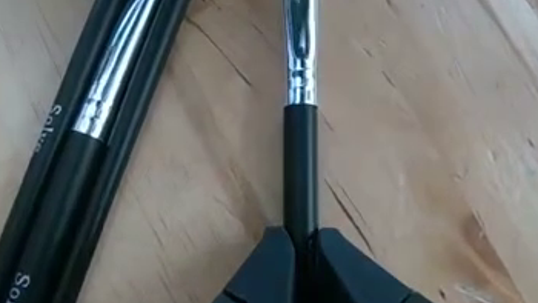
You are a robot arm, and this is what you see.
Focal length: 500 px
how far is the thin dark handle at pixel (71, 183) away from the gripper tips
Answer in millimetres.
51 millimetres
I'm aiming for the slim dark makeup brush at pixel (156, 49): left or right from here?
left
In the gripper's frame of reference, is the slim dark makeup brush at pixel (156, 49) up or down from the jaws' axis, and how much, in millimetres?
up by 43 millimetres
